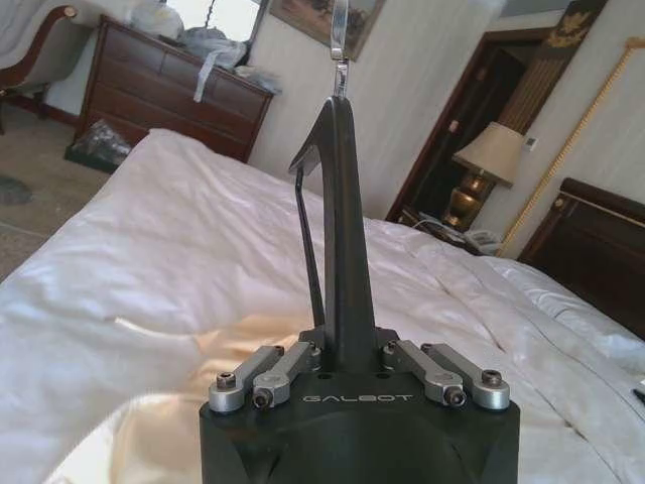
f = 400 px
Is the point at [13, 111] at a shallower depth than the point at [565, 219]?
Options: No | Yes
No
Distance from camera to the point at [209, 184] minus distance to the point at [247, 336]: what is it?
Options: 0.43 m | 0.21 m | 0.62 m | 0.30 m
0.62 m
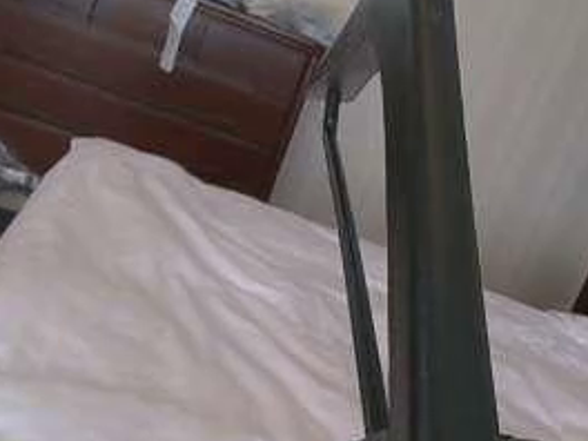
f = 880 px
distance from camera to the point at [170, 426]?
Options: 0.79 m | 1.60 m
0.79 m
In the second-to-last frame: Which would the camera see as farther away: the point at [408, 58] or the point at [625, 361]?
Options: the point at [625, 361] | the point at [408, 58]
the point at [408, 58]
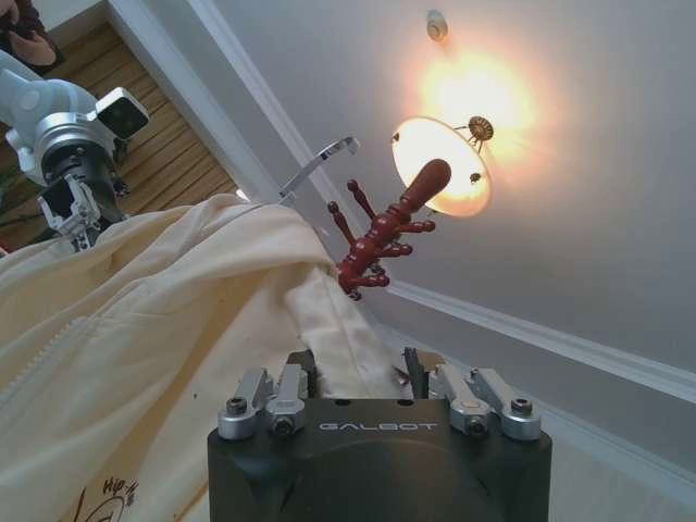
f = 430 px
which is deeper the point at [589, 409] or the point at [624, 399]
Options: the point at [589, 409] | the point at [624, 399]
the point at [589, 409]
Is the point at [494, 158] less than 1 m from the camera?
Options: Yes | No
No
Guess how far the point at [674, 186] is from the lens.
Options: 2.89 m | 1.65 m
1.65 m
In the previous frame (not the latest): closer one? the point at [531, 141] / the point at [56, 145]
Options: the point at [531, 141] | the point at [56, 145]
the point at [56, 145]
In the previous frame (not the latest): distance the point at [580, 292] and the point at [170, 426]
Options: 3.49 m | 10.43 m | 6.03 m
3.49 m
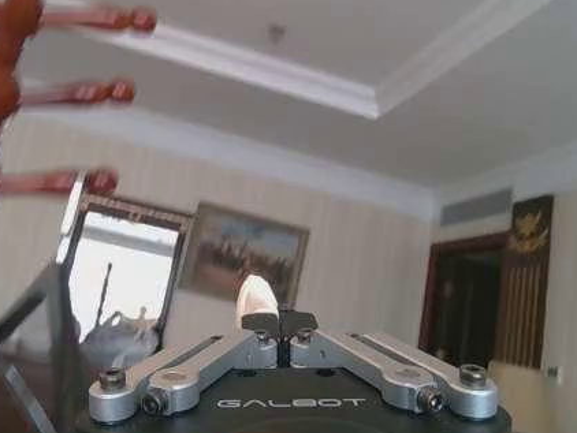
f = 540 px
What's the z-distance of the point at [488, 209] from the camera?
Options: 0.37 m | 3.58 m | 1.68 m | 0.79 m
3.58 m
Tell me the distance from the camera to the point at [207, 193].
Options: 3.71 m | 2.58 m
3.71 m
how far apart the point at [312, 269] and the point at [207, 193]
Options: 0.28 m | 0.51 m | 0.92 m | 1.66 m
0.92 m
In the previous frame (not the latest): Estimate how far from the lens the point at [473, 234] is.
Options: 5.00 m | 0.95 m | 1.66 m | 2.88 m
2.88 m
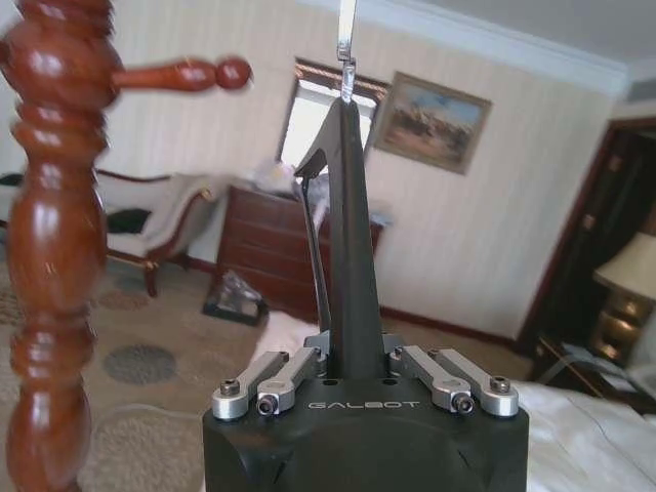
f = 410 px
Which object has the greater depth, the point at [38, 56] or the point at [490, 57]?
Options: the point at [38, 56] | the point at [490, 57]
the point at [490, 57]
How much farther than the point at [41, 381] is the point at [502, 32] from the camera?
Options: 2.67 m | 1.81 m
2.67 m
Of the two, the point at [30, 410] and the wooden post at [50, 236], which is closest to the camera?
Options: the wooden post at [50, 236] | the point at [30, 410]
the wooden post at [50, 236]
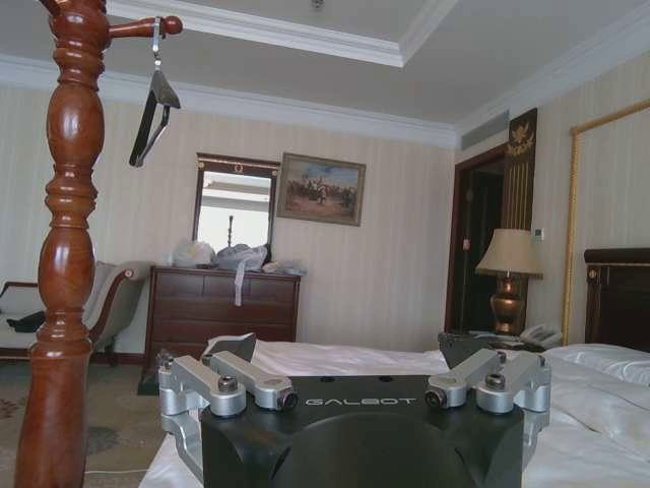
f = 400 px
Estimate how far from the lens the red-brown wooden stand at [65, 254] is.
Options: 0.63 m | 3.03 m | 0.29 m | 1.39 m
0.63 m
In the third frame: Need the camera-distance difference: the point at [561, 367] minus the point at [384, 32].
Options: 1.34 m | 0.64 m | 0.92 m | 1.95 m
0.92 m
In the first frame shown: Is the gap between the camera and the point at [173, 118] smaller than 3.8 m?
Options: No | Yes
Yes
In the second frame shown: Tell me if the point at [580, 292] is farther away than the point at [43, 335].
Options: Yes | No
Yes
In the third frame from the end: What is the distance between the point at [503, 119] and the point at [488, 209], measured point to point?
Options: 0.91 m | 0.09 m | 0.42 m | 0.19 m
0.91 m
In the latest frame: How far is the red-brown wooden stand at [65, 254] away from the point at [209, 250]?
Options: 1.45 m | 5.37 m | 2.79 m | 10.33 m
2.79 m
